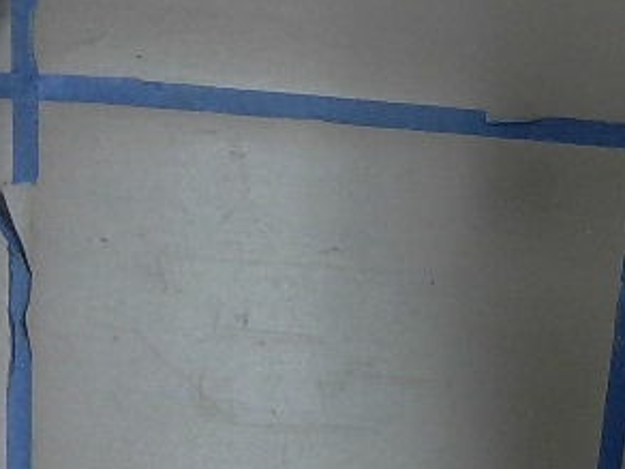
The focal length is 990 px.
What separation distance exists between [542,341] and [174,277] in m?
0.148

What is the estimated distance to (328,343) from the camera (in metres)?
0.397

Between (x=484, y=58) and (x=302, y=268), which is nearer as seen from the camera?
(x=484, y=58)

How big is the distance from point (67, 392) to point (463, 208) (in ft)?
0.577

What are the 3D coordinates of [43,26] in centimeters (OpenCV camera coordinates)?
(-10.0, -7.8, 38.6)

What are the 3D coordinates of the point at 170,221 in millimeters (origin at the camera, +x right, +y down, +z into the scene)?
(-55, -5, 395)

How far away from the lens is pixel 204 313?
0.400m

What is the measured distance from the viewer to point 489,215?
0.379 metres

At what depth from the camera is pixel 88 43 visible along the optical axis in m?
0.386

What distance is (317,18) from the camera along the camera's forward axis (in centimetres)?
37.3

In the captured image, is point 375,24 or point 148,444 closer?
point 375,24

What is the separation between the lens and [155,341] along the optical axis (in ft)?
1.330

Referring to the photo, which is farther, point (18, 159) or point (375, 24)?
point (18, 159)

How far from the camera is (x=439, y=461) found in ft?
1.315

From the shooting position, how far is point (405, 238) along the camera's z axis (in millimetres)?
385

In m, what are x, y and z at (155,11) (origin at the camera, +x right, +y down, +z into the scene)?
(-0.058, -0.083, 0.380)

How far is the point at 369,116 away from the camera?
37.7 cm

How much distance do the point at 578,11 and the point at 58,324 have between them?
0.236 m

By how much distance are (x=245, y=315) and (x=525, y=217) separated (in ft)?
0.384

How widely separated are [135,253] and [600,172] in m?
0.183

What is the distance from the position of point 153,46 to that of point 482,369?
0.178 m
